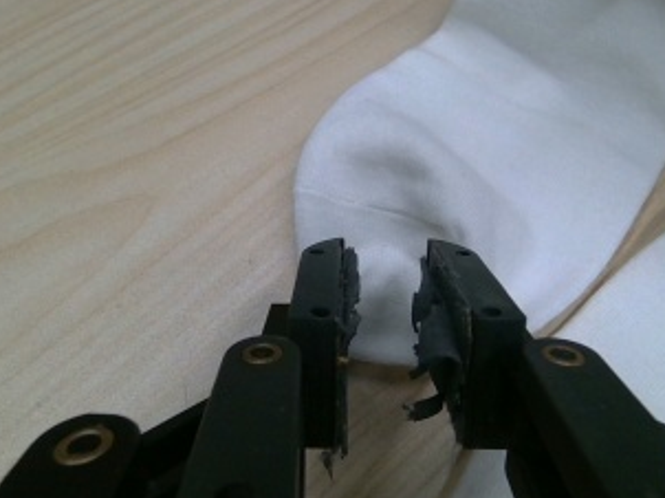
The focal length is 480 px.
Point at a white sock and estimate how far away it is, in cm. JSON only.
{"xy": [492, 148], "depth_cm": 12.7}
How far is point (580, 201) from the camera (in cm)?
12.1
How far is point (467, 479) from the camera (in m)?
0.10
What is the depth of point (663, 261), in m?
0.12
